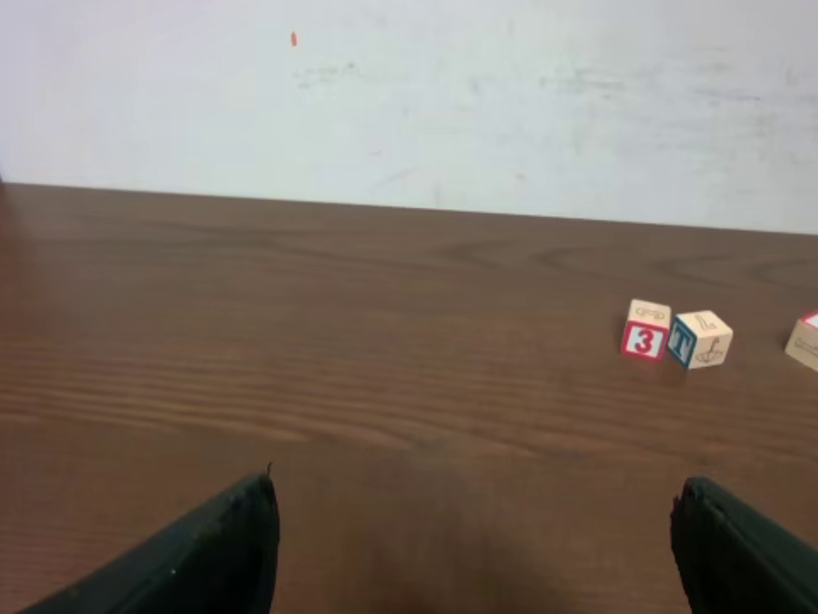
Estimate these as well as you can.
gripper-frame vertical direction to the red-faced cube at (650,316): Down
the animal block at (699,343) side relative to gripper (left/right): Right
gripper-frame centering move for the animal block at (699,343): Right 6.0 inches, then down 4.6 inches
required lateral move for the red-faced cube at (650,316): Right
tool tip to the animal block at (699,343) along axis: 10.2 inches
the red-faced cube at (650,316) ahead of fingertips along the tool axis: 11.2 inches
